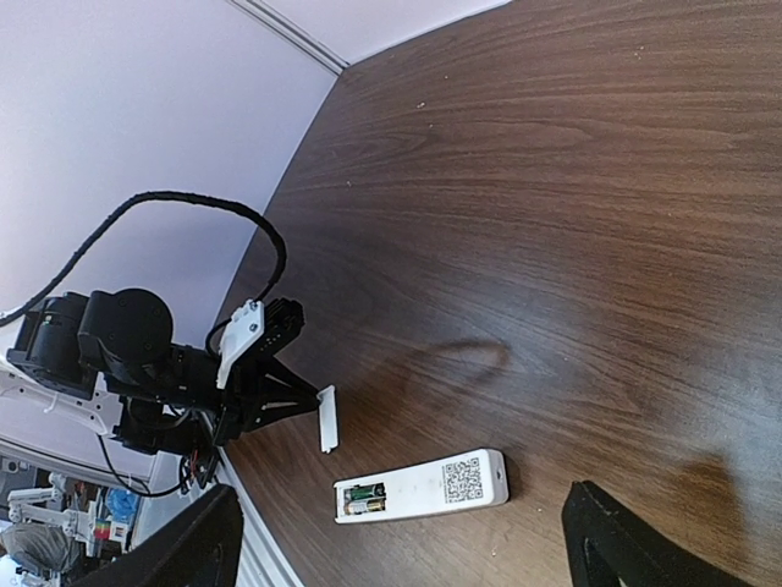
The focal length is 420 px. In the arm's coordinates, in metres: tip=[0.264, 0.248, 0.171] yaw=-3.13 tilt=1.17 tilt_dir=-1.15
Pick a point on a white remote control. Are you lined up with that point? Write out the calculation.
White remote control: at (471, 479)
Going straight down, the gripper lands at: (605, 504)
Offset right in the image ≈ -0.075 m
Offset up in the image ≈ 0.028 m
Image right, in the arm's axes = (cos(yaw), sin(yaw)) = (cos(-3.13), sin(-3.13)) = (-1.000, -0.012)
Image up, in the arm's axes = (-sin(yaw), cos(yaw)) = (0.012, -1.000)
Move = offset right · image right + offset up · image up = -0.075 · (-1.000, -0.012) + 0.028 · (0.012, -1.000) = (0.075, -0.027) m
New position = tip + move = (0.264, 0.248) + (0.075, -0.027) = (0.339, 0.221) m
Distance to move = √(0.075² + (-0.027)²) = 0.080 m
Lined up (within 0.02 m)? 0.080 ≥ 0.02, so no
